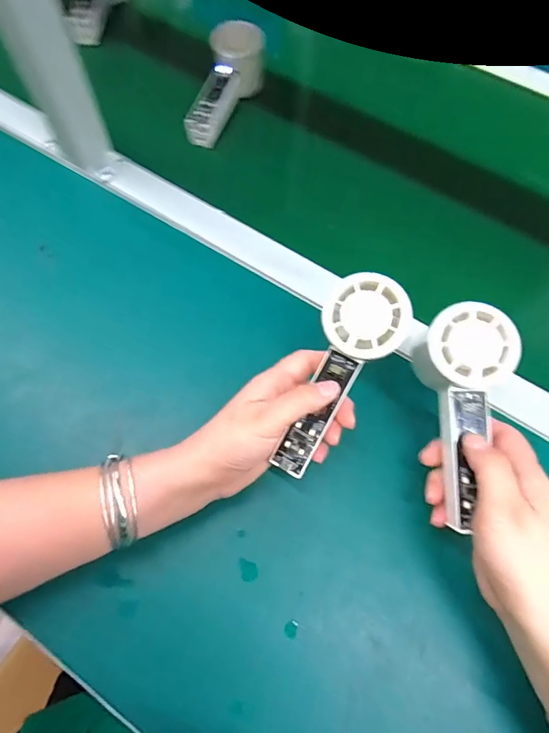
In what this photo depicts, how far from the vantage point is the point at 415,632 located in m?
0.310

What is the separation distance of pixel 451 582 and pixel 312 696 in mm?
128

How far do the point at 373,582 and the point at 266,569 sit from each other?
0.081 m

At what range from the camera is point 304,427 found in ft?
1.016

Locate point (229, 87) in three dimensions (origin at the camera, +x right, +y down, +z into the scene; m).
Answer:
(-0.053, -0.330, 0.507)

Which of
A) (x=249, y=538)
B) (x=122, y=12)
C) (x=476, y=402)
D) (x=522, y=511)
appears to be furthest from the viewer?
(x=122, y=12)

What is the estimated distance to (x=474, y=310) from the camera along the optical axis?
0.290m

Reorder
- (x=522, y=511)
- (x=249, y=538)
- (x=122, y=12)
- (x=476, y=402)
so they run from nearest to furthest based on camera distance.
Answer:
(x=522, y=511)
(x=476, y=402)
(x=249, y=538)
(x=122, y=12)

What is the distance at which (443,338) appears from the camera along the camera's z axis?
0.947 feet

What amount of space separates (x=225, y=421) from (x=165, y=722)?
8.05 inches

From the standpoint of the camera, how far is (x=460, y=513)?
28.3 centimetres

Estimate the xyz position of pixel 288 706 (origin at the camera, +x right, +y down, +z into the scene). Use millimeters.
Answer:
(10, 232, 292)

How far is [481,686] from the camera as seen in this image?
295 mm

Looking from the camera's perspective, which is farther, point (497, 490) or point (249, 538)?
point (249, 538)

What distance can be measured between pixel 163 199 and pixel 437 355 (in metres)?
0.349

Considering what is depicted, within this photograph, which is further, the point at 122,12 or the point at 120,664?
the point at 122,12

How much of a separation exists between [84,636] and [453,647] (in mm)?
261

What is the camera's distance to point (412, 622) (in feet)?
1.023

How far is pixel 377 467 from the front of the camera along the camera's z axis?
0.349 meters

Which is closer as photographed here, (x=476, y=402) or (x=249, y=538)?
(x=476, y=402)

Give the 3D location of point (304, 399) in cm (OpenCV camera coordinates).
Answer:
(2.0, 2.2, 28.7)

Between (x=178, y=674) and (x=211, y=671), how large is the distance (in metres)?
0.023

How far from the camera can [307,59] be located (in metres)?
0.748
